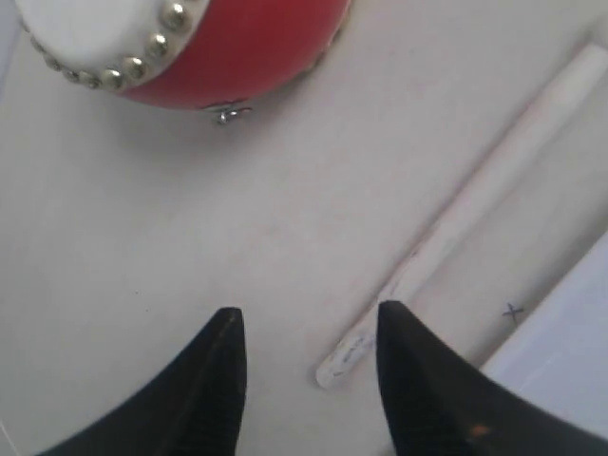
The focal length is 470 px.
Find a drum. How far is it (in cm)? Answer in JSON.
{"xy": [186, 54], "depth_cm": 16.4}
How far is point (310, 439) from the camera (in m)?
0.302
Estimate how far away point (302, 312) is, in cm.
28.0
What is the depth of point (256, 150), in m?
0.271
